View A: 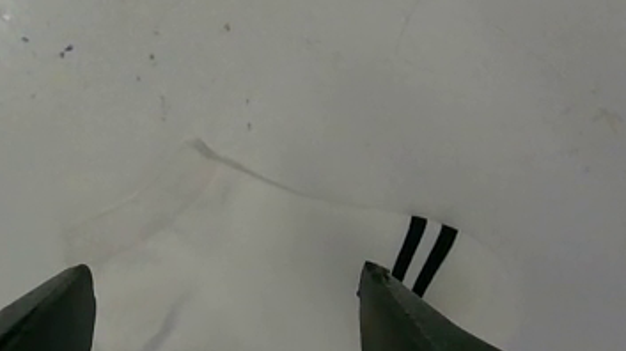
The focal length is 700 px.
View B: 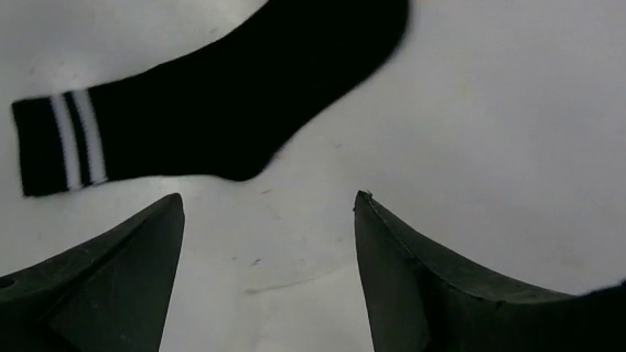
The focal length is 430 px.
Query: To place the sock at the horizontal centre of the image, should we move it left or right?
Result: right
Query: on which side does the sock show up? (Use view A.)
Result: left
